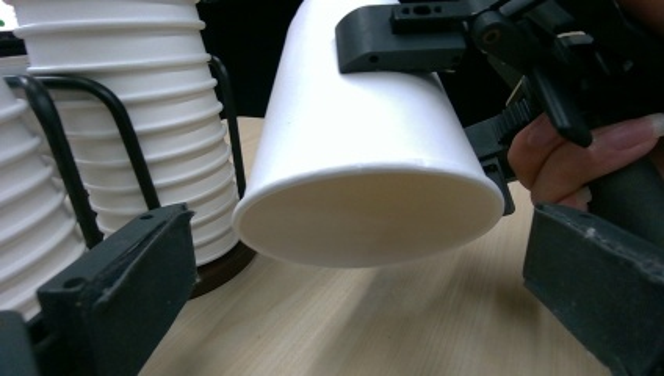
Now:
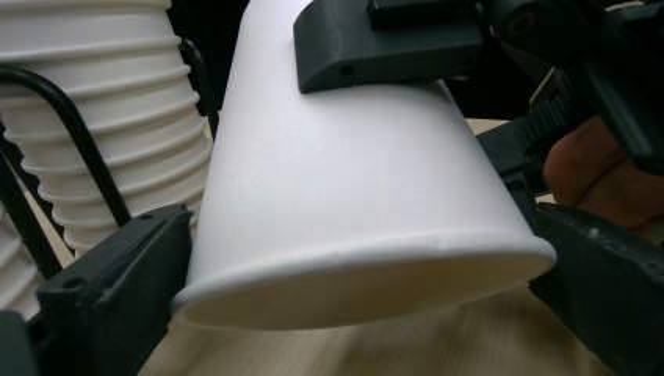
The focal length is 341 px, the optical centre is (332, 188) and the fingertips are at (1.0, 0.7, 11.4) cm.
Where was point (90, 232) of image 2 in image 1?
[121, 219]
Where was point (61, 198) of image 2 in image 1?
[102, 188]
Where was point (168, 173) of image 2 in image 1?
[194, 171]
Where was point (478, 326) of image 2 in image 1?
[462, 302]
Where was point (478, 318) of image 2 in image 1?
[462, 297]
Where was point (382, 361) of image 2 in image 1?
[379, 330]
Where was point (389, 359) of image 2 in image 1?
[385, 328]
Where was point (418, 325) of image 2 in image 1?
[412, 300]
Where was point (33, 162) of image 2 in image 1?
[83, 156]
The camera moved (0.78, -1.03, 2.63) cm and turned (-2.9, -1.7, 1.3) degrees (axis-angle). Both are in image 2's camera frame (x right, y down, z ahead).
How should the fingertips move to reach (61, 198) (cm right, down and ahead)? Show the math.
Match in image 1: (102, 188)
Lens distortion: small
Without the rotation = (102, 188) rotated by (2.9, 1.7, -1.3) degrees = (116, 176)
Disparity in x = 116 - 61 = 55 px
Pixels from centre = 116 - 332 = -216 px
Depth = (focal length * move right - pixels from centre * move ahead) / disparity = (341 * 0.78 - (-216) * 2.63) / 55 = (265.98 - (-568.08)) / 55 = 834.06 / 55 = 15.2 cm
Right of the camera = (x - centre x) * depth / focal length = (61 - 332) * 15.2 / 341 = -12.1 cm
Down from the camera = (y - centre y) * depth / focal length = (198 - 188) * 15.2 / 341 = 0.4 cm
From the fingertips = (right, down, depth) - fingertips = (-12.1, 0.4, 15.2) - (1.0, 0.7, 11.4) = (-13.1, -0.3, 3.8) cm
Between the fingers? no
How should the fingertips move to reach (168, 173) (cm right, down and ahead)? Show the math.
Match in image 1: (194, 171)
Lens distortion: small
Without the rotation = (194, 171) rotated by (2.9, 1.7, -1.3) degrees = (205, 157)
Disparity in x = 205 - 168 = 37 px
Pixels from centre = 205 - 332 = -127 px
Depth = (focal length * move right - pixels from centre * move ahead) / disparity = (341 * 0.78 - (-127) * 2.63) / 37 = (265.98 - (-334.01)) / 37 = 599.99 / 37 = 16.2 cm
Right of the camera = (x - centre x) * depth / focal length = (168 - 332) * 16.2 / 341 = -7.8 cm
Down from the camera = (y - centre y) * depth / focal length = (173 - 188) * 16.2 / 341 = -0.7 cm
From the fingertips = (right, down, depth) - fingertips = (-7.8, -0.7, 16.2) - (1.0, 0.7, 11.4) = (-8.8, -1.4, 4.8) cm
Between the fingers? no
